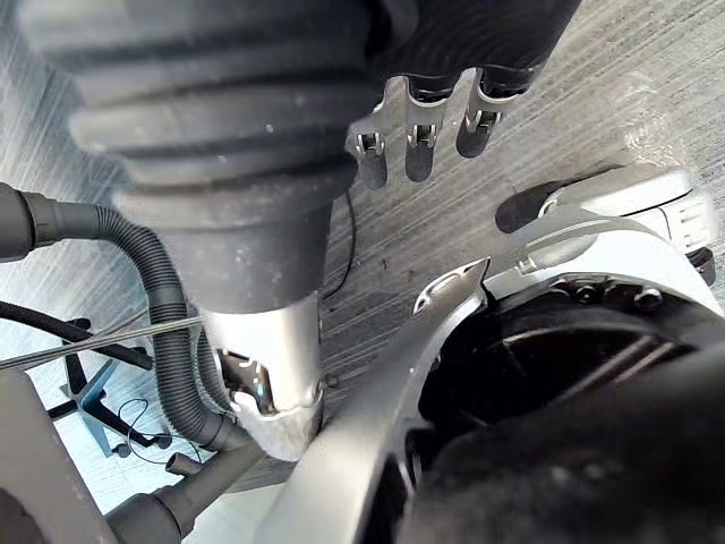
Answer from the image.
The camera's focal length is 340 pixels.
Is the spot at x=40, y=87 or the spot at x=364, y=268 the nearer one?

The spot at x=364, y=268

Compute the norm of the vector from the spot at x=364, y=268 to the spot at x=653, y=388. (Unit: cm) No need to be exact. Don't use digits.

Sixty-five centimetres

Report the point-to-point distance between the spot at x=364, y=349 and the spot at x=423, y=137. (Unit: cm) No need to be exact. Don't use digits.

Sixty-five centimetres

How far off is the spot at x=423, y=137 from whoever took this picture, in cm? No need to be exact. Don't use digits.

Sixteen centimetres

